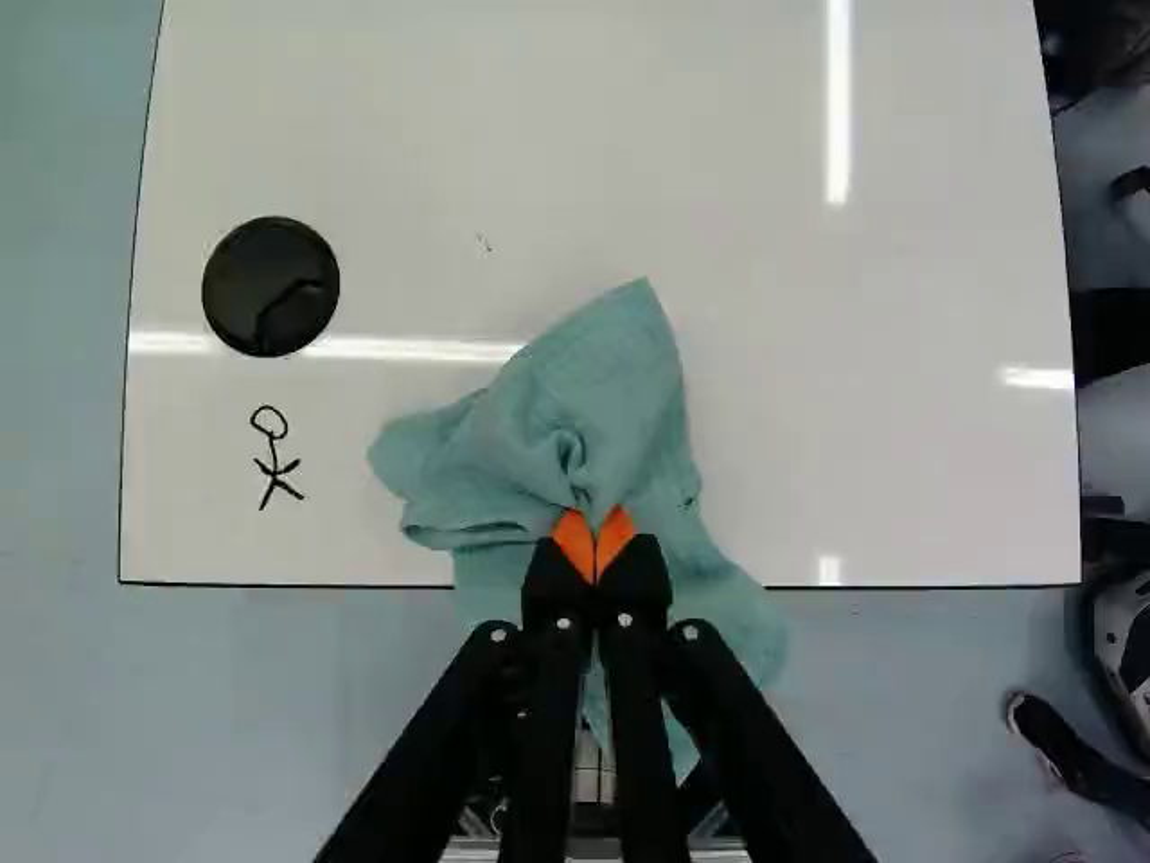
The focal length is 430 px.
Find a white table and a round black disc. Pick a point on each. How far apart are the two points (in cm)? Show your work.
White table: at (719, 180), depth: about 27.0 cm
Round black disc: at (268, 290), depth: about 27.1 cm
Offset across the image: about 29.4 cm
Depth offset = 27.1 - 27.0 = 0.1 cm
Straight-line distance = sqrt(offset across the image^2 + depth offset^2) = sqrt(29.4^2 + 0.1^2) = 29.4 cm
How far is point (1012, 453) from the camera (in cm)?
26.0
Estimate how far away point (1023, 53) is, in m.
0.269
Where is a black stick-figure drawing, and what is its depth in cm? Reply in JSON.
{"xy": [275, 457], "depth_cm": 27.0}
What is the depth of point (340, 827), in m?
0.080
